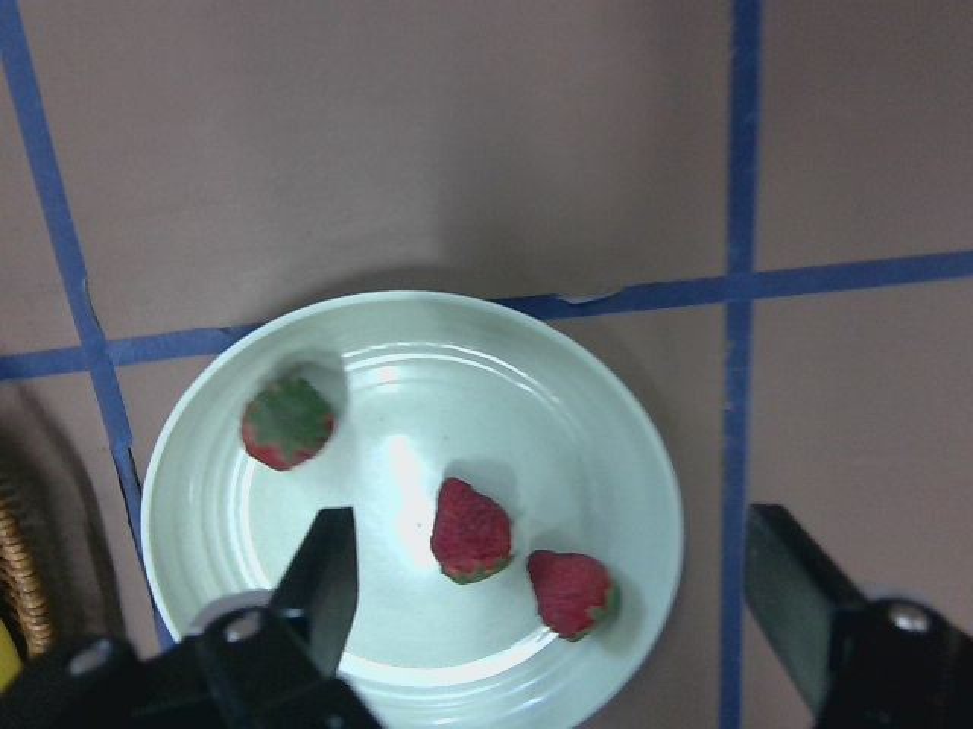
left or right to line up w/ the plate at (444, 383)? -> I'm going with left.
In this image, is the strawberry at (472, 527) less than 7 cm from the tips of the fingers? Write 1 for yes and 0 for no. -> 0
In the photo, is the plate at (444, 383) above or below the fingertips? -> In the photo, the plate at (444, 383) is above the fingertips.
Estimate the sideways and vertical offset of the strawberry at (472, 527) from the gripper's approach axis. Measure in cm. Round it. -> It's 2 cm left and 5 cm down.
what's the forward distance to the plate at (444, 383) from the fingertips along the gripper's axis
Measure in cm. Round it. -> The plate at (444, 383) is 12 cm ahead.
